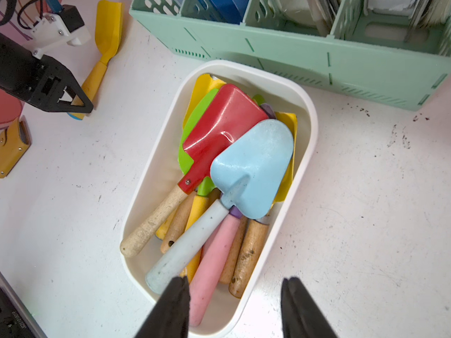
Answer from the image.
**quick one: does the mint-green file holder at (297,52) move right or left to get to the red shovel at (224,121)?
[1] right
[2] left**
2

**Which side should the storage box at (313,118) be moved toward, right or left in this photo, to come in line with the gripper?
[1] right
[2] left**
2

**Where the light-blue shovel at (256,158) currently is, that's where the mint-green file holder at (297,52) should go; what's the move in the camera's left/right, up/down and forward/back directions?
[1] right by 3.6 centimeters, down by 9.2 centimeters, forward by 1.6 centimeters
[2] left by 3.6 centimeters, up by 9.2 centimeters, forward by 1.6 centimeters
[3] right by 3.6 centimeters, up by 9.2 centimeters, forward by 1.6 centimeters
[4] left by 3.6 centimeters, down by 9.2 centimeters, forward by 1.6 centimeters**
4

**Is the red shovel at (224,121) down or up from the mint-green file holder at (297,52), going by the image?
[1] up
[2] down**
2

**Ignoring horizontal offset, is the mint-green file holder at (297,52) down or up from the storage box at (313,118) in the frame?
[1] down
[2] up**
2

